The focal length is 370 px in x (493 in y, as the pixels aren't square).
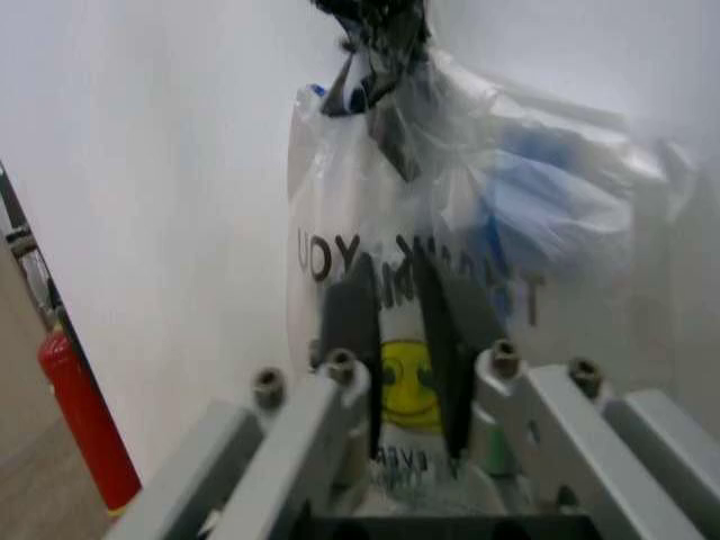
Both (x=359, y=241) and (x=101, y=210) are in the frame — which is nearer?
(x=359, y=241)

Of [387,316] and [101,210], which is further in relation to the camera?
[101,210]

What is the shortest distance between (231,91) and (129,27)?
160mm

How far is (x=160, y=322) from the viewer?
1.914ft

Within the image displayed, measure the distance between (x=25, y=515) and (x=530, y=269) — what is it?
155.0 cm

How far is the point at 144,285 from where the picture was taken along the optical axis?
1.882ft

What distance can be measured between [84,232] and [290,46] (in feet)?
1.61

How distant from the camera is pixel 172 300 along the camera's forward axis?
0.55 m

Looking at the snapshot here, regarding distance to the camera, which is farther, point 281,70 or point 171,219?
point 171,219

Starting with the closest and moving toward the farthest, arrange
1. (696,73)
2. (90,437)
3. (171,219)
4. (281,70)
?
(696,73), (281,70), (171,219), (90,437)

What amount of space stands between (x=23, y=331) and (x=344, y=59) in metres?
1.93

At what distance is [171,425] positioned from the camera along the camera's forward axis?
0.67 metres

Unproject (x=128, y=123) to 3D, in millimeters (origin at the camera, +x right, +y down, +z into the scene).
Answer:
(-301, -149, 481)

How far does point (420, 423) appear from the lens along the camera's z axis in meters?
0.32

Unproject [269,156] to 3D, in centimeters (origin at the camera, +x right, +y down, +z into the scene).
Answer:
(-9.2, -9.3, 39.0)

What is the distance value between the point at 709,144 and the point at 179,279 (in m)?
0.57

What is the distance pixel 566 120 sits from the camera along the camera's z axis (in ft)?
0.80

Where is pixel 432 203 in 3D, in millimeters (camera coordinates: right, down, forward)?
(62, -42, 292)

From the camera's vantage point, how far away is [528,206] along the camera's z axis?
0.854 ft

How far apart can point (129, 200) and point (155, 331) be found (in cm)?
16.6

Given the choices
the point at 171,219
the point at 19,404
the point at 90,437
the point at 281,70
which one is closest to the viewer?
the point at 281,70

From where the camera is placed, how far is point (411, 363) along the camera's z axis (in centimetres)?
31.0

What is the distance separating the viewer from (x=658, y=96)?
0.740ft
